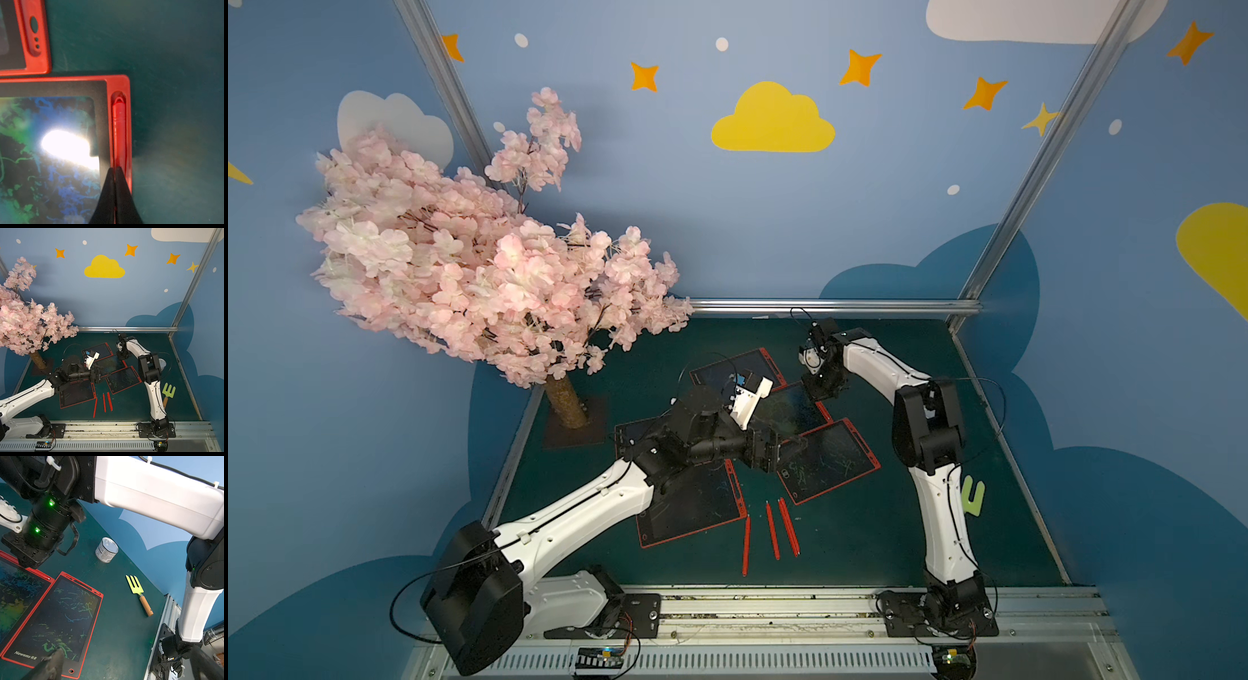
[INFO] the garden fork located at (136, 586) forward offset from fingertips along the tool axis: 39.7 centimeters.
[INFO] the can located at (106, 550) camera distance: 45.4 centimeters.
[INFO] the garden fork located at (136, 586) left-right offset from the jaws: 3.8 centimeters to the right.
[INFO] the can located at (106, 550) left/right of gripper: Left.
